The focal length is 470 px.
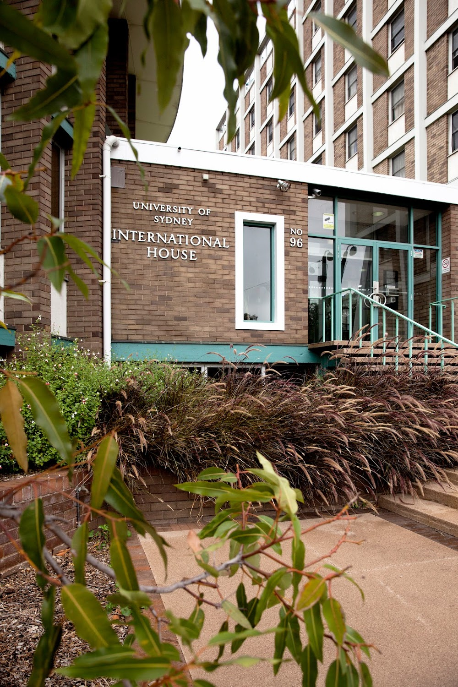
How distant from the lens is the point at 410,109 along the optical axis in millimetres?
18125

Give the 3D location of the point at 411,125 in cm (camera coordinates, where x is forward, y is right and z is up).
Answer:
(1823, 709, 846)

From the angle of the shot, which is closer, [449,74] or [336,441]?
[336,441]

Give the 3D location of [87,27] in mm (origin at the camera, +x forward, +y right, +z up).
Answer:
(644, -193, 433)

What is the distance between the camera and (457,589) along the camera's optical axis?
9.53ft

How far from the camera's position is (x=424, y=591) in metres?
2.87

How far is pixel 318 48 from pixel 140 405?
24957mm

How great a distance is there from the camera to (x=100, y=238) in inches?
301

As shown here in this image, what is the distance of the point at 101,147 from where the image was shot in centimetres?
763

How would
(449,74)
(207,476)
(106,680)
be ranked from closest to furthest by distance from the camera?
(207,476) → (106,680) → (449,74)

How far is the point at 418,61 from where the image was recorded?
17.4m

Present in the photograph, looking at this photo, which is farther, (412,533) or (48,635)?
(412,533)

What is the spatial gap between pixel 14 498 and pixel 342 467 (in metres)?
2.94

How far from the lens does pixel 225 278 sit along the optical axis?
335 inches

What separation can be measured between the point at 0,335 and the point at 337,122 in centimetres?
2213

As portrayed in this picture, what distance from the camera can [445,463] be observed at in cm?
525

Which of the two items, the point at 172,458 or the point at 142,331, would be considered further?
the point at 142,331

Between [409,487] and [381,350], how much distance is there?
330 cm

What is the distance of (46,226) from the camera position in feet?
19.6

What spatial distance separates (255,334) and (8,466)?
17.7 feet

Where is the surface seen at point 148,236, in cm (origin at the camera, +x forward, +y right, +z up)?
(809, -139, 185)

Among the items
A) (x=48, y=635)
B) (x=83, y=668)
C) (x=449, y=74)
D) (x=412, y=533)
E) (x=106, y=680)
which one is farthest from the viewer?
(x=449, y=74)

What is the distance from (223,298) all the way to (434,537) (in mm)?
5497
